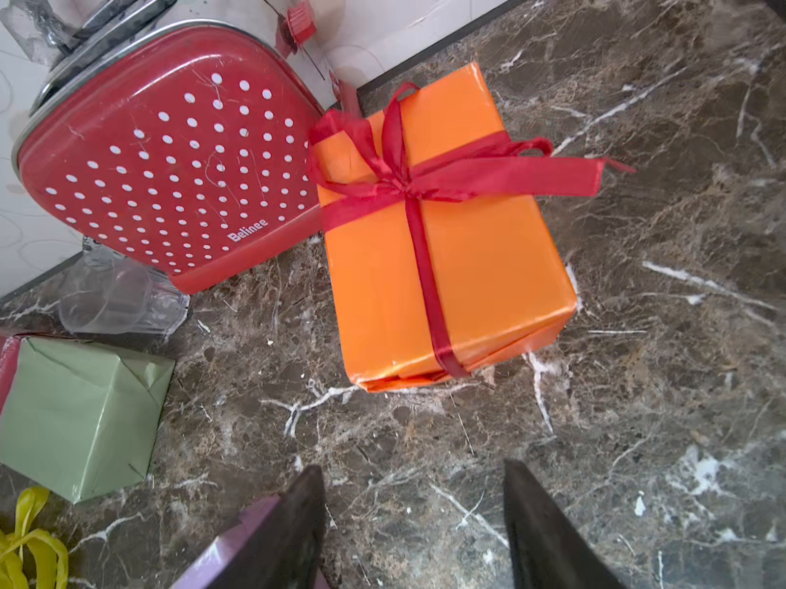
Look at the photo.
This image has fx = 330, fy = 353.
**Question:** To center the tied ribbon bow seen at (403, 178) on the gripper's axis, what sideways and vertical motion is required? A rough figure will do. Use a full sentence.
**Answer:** The sideways and vertical offset from the gripper's axis to the tied ribbon bow seen at (403, 178) is 1 cm to the left and 5 cm up.

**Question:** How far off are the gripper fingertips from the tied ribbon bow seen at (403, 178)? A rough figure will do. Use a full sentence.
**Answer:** The Euclidean distance from the gripper fingertips to the tied ribbon bow seen at (403, 178) is 17 cm.

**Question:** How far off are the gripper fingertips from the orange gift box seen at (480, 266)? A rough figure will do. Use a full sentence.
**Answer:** The Euclidean distance from the gripper fingertips to the orange gift box seen at (480, 266) is 12 cm.

